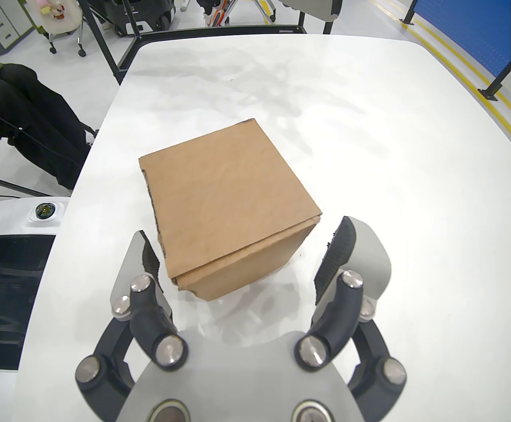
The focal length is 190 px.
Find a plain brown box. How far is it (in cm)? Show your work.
Location: (224, 208)
Edge pixels: (157, 234), (302, 185)
Size in pixels = √((302 − 157)² + (234 − 185)²) = 153 px
Physical size ≈ 8.0 cm
Distance = focal length × physical size ÷ size in pixels = 190 × 8.0 ÷ 153 = 9.9 cm
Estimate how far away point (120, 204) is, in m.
0.205
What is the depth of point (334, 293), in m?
0.073
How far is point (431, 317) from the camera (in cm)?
14.8
